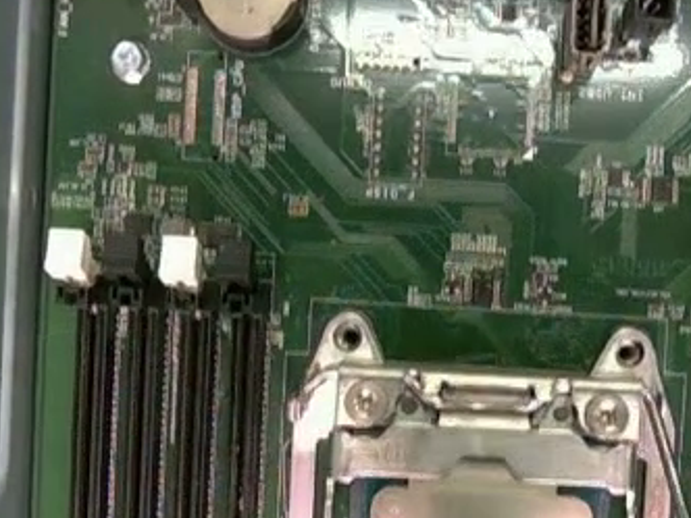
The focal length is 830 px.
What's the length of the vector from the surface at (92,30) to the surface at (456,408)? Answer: The distance is about 10.4 centimetres.
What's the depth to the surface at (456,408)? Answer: The depth is 15.5 centimetres.
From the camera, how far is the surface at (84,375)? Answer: About 16.7 centimetres.
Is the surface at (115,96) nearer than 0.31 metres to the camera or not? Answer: Yes
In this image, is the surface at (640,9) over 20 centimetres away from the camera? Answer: No
